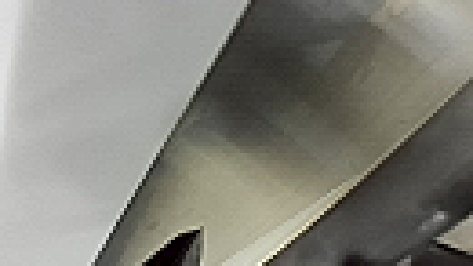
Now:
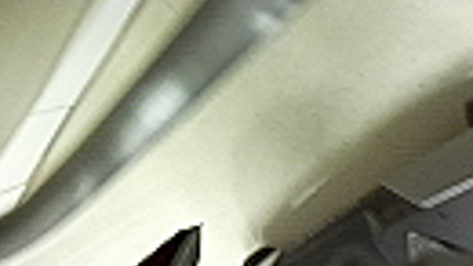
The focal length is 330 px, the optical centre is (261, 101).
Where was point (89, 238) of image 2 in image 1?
out of view
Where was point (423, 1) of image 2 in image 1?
out of view
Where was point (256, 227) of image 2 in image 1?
out of view
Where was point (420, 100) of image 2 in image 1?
out of view
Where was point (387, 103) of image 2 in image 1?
out of view
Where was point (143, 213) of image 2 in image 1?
out of view
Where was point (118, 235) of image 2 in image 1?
out of view
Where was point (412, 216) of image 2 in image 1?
out of view
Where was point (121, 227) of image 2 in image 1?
out of view
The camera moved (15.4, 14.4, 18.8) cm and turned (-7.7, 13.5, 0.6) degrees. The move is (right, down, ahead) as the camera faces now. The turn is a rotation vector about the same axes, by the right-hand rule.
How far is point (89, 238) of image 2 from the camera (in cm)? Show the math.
Same point in image 1: out of view, so can't triangulate
Estimated depth ≈ 121.6 cm
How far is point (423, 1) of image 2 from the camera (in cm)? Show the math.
Same point in image 1: out of view, so can't triangulate
Estimated depth ≈ 56.9 cm
